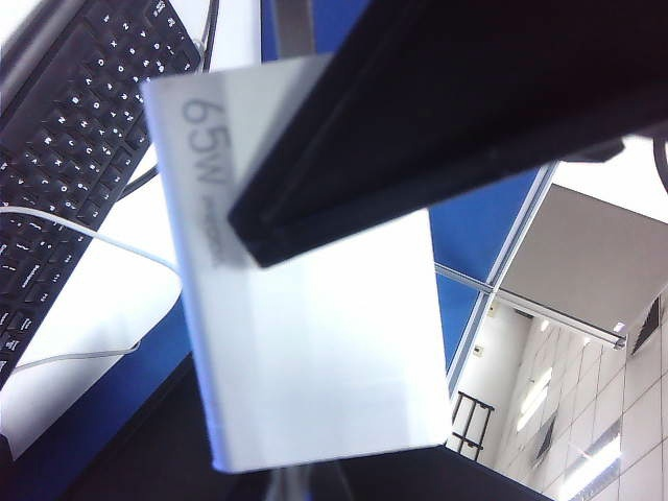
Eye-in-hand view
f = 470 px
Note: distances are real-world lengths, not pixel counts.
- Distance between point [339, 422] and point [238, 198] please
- About 40 millimeters.
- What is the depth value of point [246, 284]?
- About 75 millimeters.
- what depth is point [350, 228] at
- About 66 millimeters.
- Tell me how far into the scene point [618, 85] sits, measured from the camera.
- About 53 millimeters.
